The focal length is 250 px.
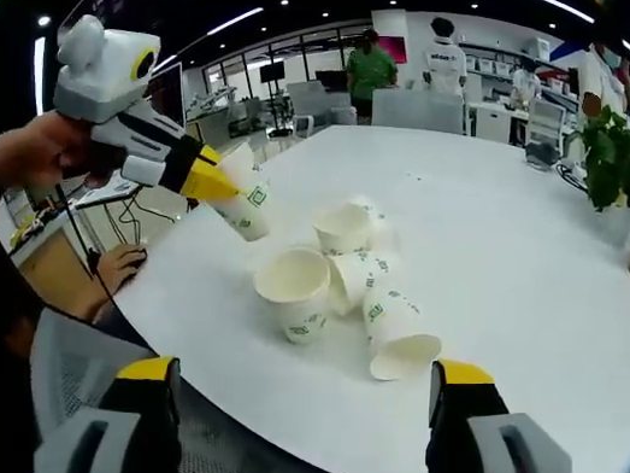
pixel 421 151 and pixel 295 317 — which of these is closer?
pixel 295 317

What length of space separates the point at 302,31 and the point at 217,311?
17.137 feet

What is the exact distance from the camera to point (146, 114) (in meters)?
0.166

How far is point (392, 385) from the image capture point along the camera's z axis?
0.703 feet

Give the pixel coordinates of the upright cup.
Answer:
(294, 290)

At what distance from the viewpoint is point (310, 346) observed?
0.878 ft

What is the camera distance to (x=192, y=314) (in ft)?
1.053

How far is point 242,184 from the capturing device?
8.15 inches

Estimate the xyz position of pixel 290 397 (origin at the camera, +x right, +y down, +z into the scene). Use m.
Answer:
(-0.023, 0.162, 0.218)

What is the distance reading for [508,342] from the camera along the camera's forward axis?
21.6 centimetres

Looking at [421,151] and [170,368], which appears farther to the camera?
[421,151]

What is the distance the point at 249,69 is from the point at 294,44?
42.86 inches

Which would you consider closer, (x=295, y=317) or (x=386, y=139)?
(x=295, y=317)

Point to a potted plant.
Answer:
(625, 165)

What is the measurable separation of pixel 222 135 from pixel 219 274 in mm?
4553

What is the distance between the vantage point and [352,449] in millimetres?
166

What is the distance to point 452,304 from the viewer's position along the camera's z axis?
28.2cm

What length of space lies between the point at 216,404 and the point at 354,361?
6.19 inches

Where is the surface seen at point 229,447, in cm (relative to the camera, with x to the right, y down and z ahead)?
(-8.2, 21.0, 17.6)

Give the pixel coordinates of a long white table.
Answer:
(543, 292)
